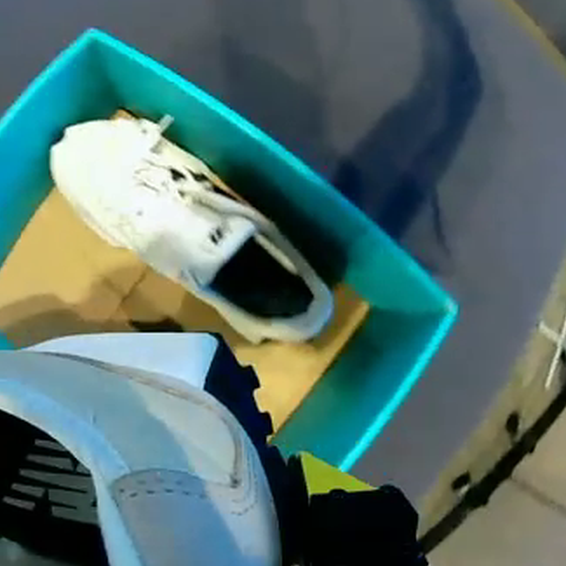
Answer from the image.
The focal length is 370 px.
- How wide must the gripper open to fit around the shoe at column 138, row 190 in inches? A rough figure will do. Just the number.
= 3
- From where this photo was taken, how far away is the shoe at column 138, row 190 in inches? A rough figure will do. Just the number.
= 10
